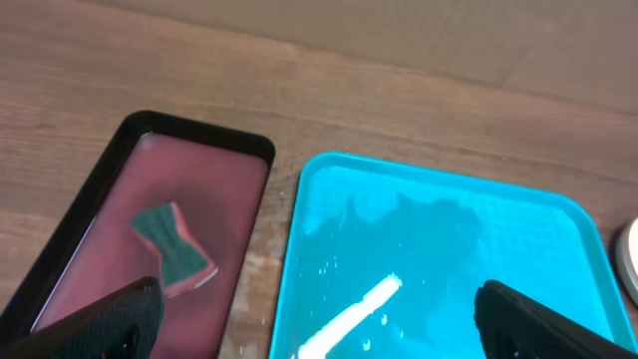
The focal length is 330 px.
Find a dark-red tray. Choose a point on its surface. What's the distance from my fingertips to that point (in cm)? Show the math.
Where the fingertips would meet: pixel (317, 295), depth ≈ 9.5 cm
Dark-red tray: pixel (204, 189), depth ≈ 39.6 cm
Forward = object depth - fingertip depth = 39.6 - 9.5 = 30.1 cm
Right of the fingertips ≈ -14.1 cm
Down from the fingertips ≈ -2.2 cm
Total distance = √(forward² + right² + down²) = √(30.1² + (-14.1)² + (-2.2)²) = 33.3 cm
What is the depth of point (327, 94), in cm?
50.9
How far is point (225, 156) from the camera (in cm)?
42.2
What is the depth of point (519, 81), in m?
0.57
